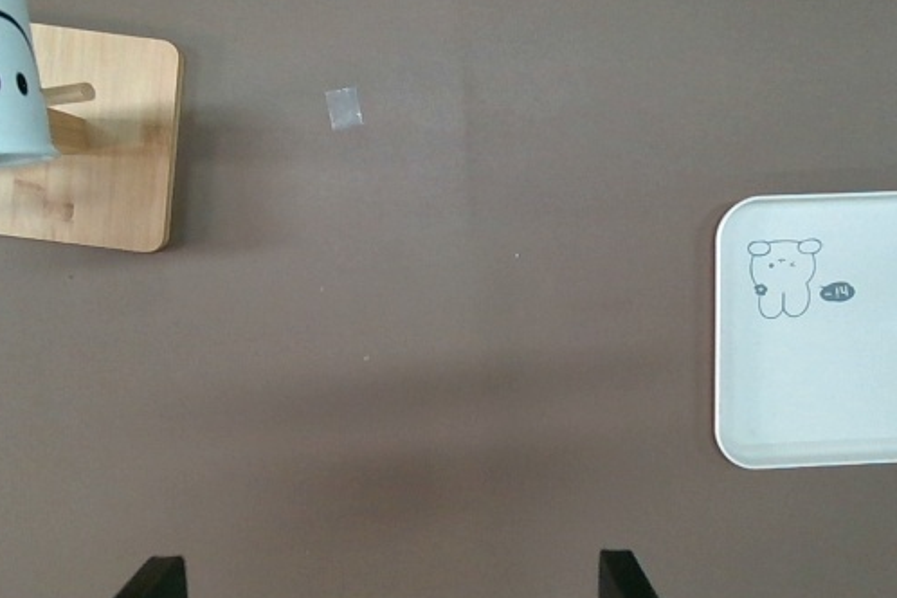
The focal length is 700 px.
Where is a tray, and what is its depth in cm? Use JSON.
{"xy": [865, 301], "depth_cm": 55.6}
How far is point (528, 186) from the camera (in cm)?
54.2
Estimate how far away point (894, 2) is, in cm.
53.2
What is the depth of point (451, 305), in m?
0.55
